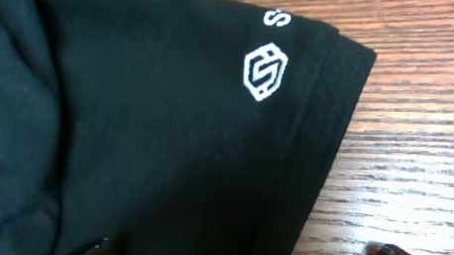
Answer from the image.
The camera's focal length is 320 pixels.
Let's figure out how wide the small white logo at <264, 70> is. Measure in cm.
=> 1.8cm
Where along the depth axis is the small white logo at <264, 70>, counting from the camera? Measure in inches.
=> 4.5in
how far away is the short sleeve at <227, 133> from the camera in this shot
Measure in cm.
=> 11.1cm
